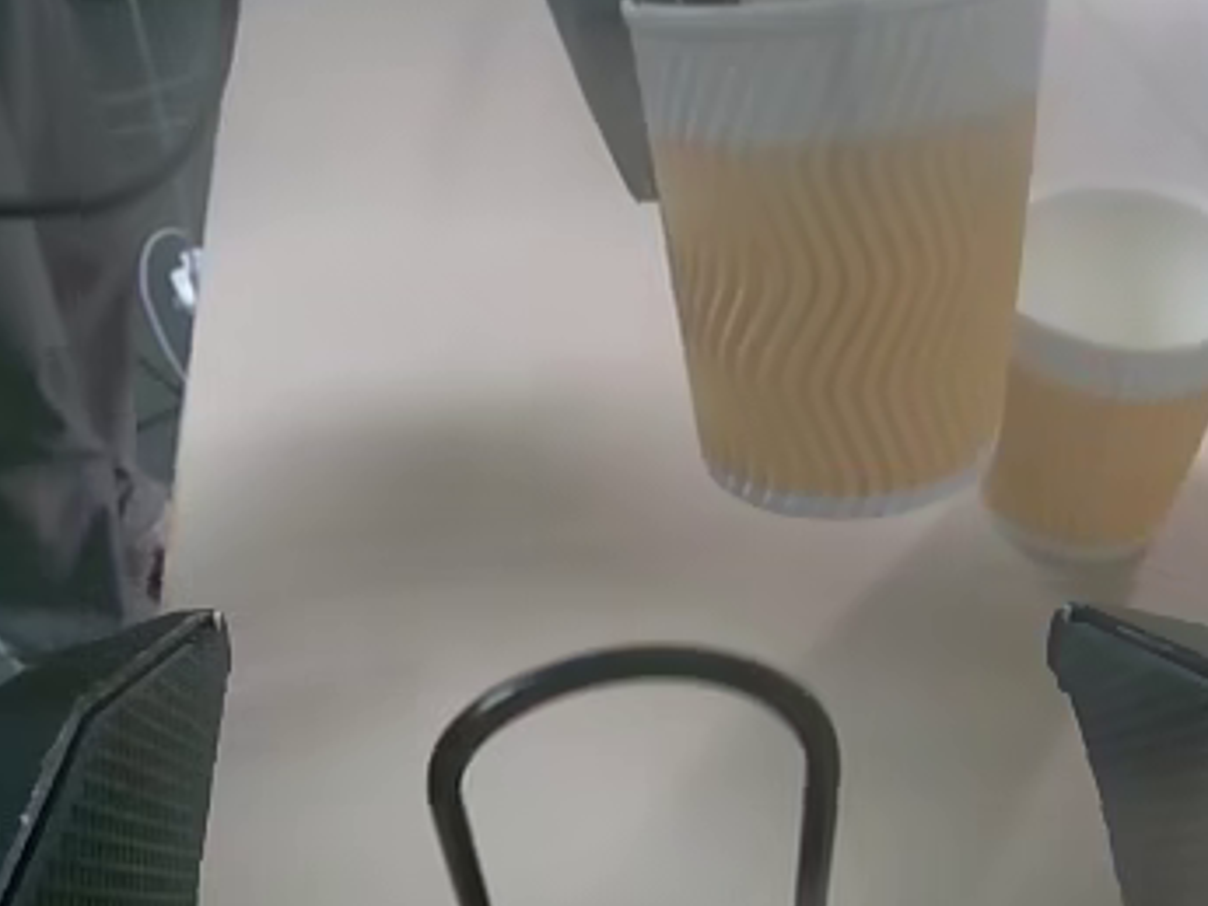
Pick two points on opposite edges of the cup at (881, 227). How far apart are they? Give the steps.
Actual size ≈ 5.9 cm
Endpoints: (665, 237), (1022, 222)
Apparent size = √((1022 − 665)² + (237 − 222)²) = 357 px
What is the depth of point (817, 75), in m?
0.205
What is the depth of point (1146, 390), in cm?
34.0
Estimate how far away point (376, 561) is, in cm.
41.8
